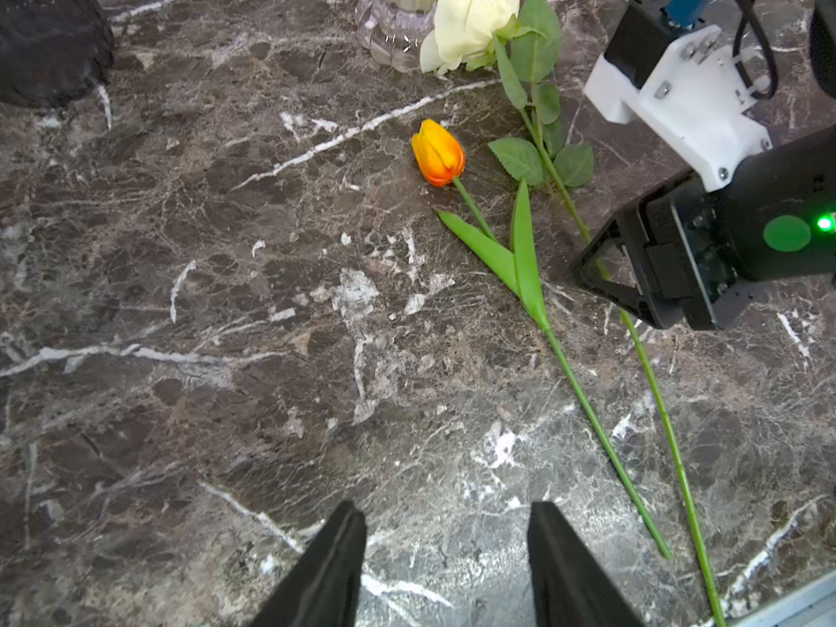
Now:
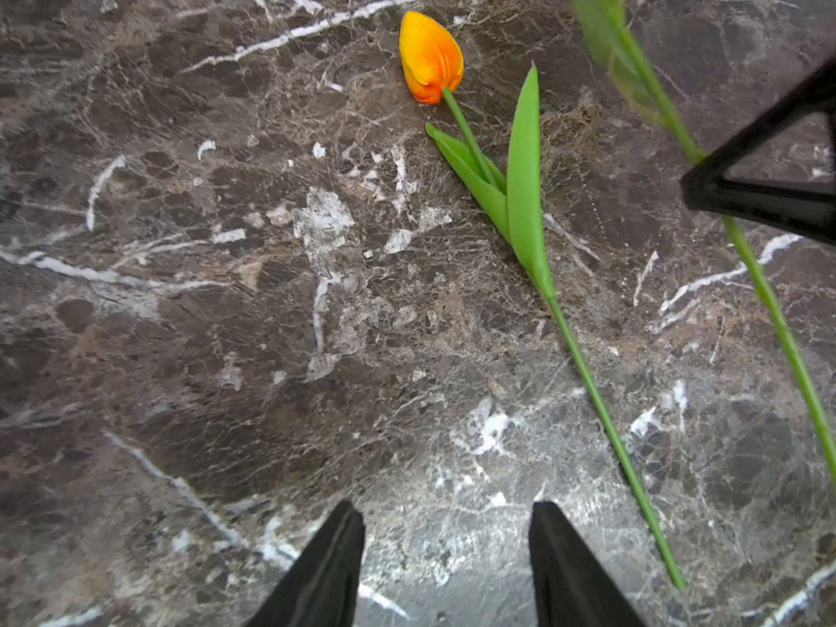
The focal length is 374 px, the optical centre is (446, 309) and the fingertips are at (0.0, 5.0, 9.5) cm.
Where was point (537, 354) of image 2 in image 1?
[532, 381]
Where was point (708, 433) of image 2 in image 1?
[674, 430]
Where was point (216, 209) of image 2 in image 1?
[270, 294]
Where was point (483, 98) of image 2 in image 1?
[469, 182]
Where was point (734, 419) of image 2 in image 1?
[694, 417]
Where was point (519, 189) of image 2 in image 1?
[522, 247]
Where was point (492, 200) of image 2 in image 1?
[501, 259]
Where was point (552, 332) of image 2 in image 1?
[542, 363]
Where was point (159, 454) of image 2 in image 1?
[244, 496]
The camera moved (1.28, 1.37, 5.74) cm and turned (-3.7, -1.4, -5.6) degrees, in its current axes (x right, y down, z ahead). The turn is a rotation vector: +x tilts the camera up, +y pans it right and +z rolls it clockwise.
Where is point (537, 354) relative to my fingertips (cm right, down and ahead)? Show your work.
Same point in image 1: (532, 381)
Lens distortion: small, but non-square pixels can throw off triangulation
Depth by eye ~ 21.8 cm
Right of the camera = (x - centre x) * depth / focal length = (537 - 446) * 21.8 / 374 = 5.3 cm
Down from the camera = (y - centre y) * depth / focal length = (354 - 309) * 21.8 / 374 = 2.6 cm
Offset = (right, down, depth) - fingertips = (5.3, 2.6, 21.8) - (0.0, 5.0, 9.5) = (5.3, -2.4, 12.3) cm
Between the fingers? no
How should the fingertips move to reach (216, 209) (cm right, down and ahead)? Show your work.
Same point in image 1: (270, 294)
Lens distortion: small
Corrected for the turn = (270, 294) rotated by (3.7, 1.4, 5.6) degrees = (283, 253)
Parallax in x = 283 - 216 = 67 px
Pixels from centre = 283 - 446 = -163 px
Depth = (focal length * move right - pixels from centre * move ahead) / parallax = (374 * 1.28 - (-163) * 5.74) / 67 = (478.72 - (-935.62)) / 67 = 1414.34 / 67 = 21.1 cm
Right of the camera ~ -12.9 cm
Down from the camera ~ -5.3 cm
Offset = (right, down, depth) - fingertips = (-12.9, -5.3, 21.1) - (0.0, 5.0, 9.5) = (-12.9, -10.3, 11.6) cm
Between the fingers? no
